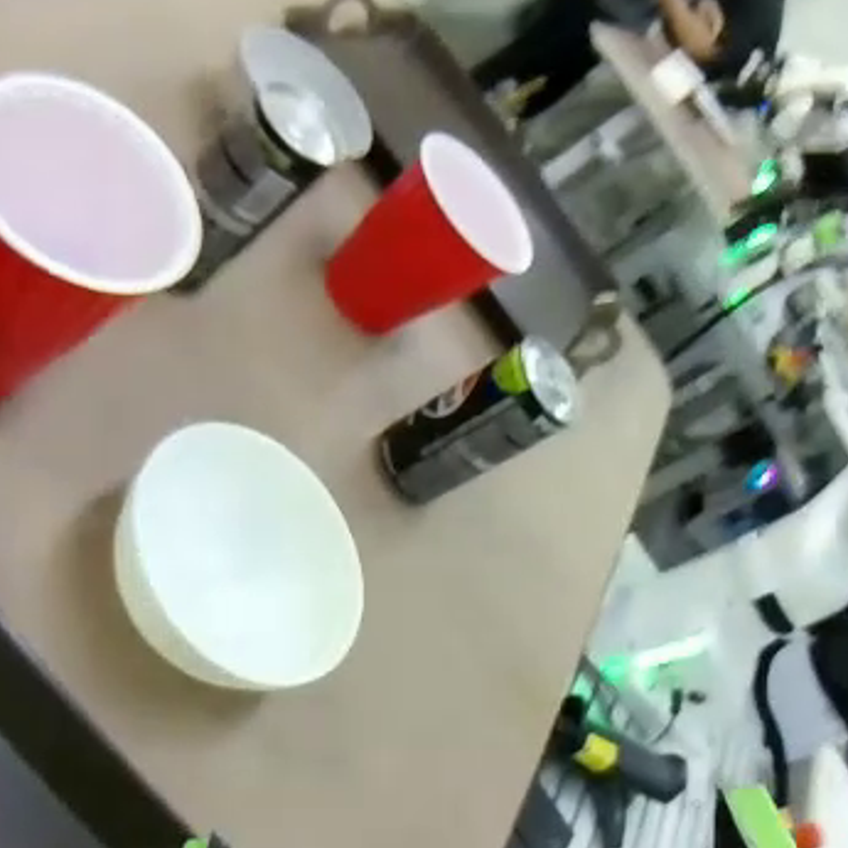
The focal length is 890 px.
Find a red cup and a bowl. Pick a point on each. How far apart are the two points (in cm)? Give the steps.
Red cup: pixel (446, 229), depth ≈ 44.8 cm
Bowl: pixel (237, 561), depth ≈ 34.9 cm
Difference in the image plane ≈ 18.5 cm
Depth difference = 44.8 − 34.9 = 9.9 cm
Straight-line distance = √(difference in the image plane² + depth difference²) = √(18.5² + 9.9²) = 21.0 cm
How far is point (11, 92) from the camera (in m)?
0.25
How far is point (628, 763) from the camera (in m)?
0.75
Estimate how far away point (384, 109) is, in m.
0.62
